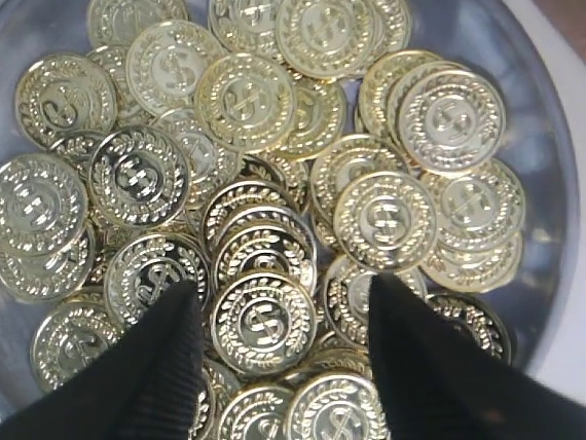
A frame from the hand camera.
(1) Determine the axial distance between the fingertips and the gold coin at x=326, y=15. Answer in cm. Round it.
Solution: 8
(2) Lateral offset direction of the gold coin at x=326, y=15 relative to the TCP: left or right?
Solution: right
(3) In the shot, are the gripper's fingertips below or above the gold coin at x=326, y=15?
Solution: below
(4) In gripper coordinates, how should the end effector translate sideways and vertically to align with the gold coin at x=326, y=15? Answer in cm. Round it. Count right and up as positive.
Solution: 2, 6
